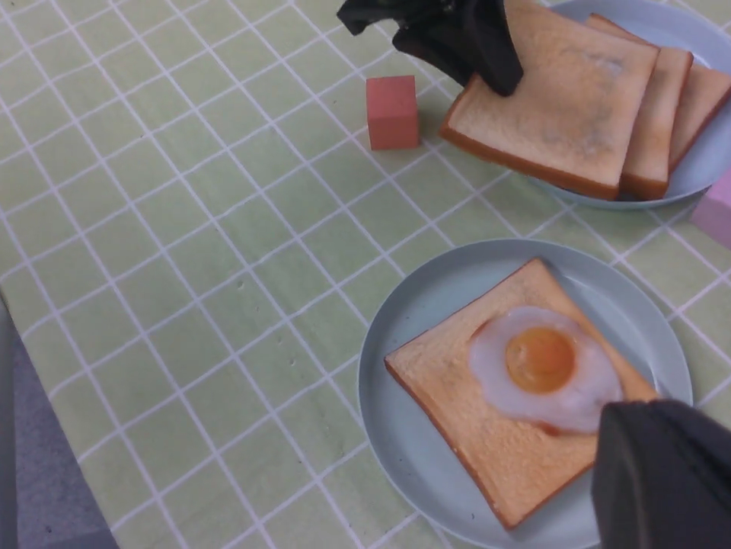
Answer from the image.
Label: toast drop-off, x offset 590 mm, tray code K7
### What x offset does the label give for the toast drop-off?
590 mm

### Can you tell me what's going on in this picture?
A black gripper is holding a slice of bread over a plate of more slices, while another plate on a green checked tablecloth holds a slice topped with a fried egg.

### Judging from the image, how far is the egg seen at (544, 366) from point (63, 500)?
It's about 94.6 centimetres.

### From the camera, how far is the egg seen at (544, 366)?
Somewhere near 38.5 centimetres.

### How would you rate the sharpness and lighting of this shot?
It is evenly lit but a little soft and hazy, with slightly muted colours.

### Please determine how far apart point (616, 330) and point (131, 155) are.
roughly 36.2 centimetres

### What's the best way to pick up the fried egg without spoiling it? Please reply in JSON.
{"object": "fried egg", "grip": "gentle pinch at the edge of the white", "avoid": "squeezing the yolk", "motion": "lift slowly and keep it level"}

